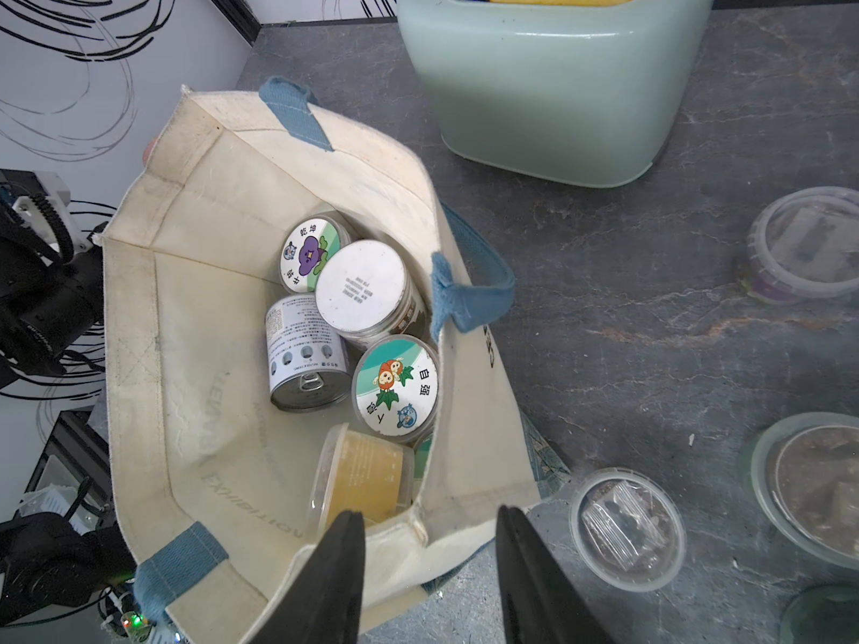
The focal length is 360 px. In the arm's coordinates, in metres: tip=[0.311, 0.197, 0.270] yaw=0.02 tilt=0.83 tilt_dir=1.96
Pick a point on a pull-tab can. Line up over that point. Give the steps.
Pull-tab can: at (302, 357)
Spot straight below the gripper: (535, 464)
Gap right in the image ≈ -0.176 m
Gap up in the image ≈ 0.081 m
Image right, in the arm's axes = (cos(yaw), sin(yaw)) = (cos(0.02), sin(0.02)) = (1.000, 0.020)
Image up, in the arm's axes = (-sin(yaw), cos(yaw)) = (-0.020, 1.000)
Move = gap right × image right + gap up × image up = -0.176 × (1.000, 0.020) + 0.081 × (-0.020, 1.000) = (-0.178, 0.077) m
Goal = tip + move = (0.311, 0.197) + (-0.178, 0.077) = (0.133, 0.274) m
Distance to move = √((-0.178)² + 0.077²) = 0.194 m
Lined up already (within 0.02 m)? 0.194 ≥ 0.02, so no
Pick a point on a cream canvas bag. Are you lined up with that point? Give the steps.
Cream canvas bag: at (190, 335)
Spot straight below the gripper: (535, 464)
Gap right in the image ≈ -0.244 m
Gap up in the image ≈ 0.092 m
Image right, in the arm's axes = (cos(yaw), sin(yaw)) = (cos(0.02), sin(0.02)) = (1.000, 0.020)
Image up, in the arm's axes = (-sin(yaw), cos(yaw)) = (-0.020, 1.000)
Move = gap right × image right + gap up × image up = -0.244 × (1.000, 0.020) + 0.092 × (-0.020, 1.000) = (-0.246, 0.087) m
Goal = tip + move = (0.311, 0.197) + (-0.246, 0.087) = (0.065, 0.284) m
Distance to move = √((-0.246)² + 0.087²) = 0.261 m
Lined up (within 0.02 m)? 0.261 ≥ 0.02, so no
